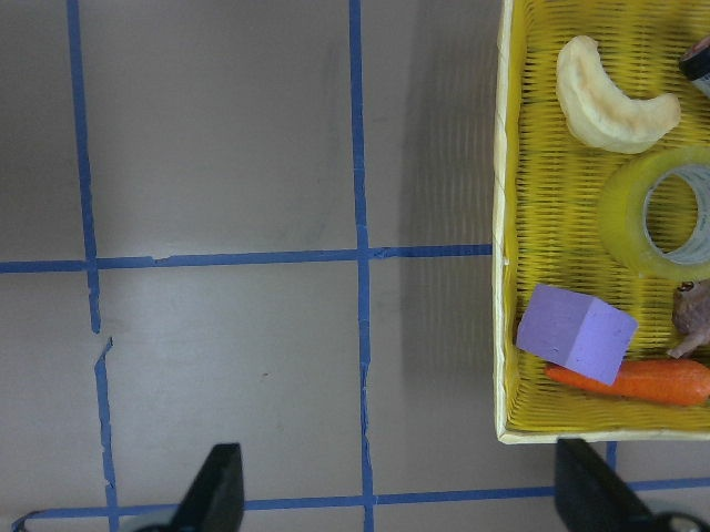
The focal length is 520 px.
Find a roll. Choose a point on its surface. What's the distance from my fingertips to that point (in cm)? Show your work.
Where the fingertips would meet: pixel (395, 453), depth ≈ 16.0 cm
Roll: pixel (627, 193), depth ≈ 42.0 cm
Forward = object depth - fingertip depth = 42.0 - 16.0 = 26.0 cm
Right of the fingertips ≈ 20.9 cm
Down from the fingertips ≈ -11.9 cm
Distance = √(forward² + right² + down²) = √(26.0² + 20.9² + (-11.9)²) = 35.4 cm
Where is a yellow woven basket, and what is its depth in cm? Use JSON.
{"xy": [550, 177], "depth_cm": 46.0}
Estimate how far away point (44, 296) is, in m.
0.467
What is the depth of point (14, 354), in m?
0.472
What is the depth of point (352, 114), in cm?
45.4
